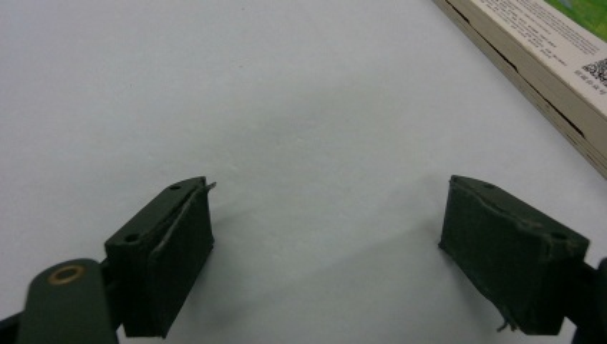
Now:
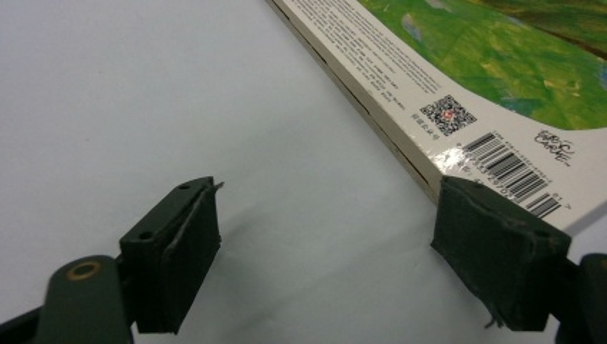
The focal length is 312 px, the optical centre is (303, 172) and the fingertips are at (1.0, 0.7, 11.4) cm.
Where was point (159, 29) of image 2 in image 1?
out of view
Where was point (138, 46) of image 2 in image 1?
out of view
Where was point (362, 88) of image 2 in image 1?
[519, 44]
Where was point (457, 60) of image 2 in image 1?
out of view
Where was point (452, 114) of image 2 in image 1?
out of view
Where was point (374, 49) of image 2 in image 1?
[525, 11]
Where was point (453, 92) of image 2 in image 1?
out of view
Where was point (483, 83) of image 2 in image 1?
out of view
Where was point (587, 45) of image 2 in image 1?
out of view
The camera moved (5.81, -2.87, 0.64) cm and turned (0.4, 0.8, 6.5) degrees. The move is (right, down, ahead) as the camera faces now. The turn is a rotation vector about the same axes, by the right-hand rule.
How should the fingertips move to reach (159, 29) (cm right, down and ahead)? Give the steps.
Same point in image 1: out of view, so can't triangulate
Depth by eye ≈ 16.6 cm
Right of the camera ≈ -7.8 cm
Down from the camera ≈ -7.7 cm
From the fingertips = (right, down, depth) - fingertips = (-7.8, -7.7, 16.6) - (1.0, 0.7, 11.4) = (-8.8, -8.4, 5.2) cm
Between the fingers? no
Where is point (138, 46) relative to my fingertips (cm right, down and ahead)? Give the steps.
Same point in image 1: out of view, so can't triangulate
Depth by eye ≈ 16.0 cm
Right of the camera = (x - centre x) × depth / focal length = (138 - 303) × 16.0 / 312 = -8.5 cm
Down from the camera = (y - centre y) × depth / focal length = (46 - 172) × 16.0 / 312 = -6.5 cm
From the fingertips = (right, down, depth) - fingertips = (-8.5, -6.5, 16.0) - (1.0, 0.7, 11.4) = (-9.5, -7.2, 4.6) cm
Between the fingers? no
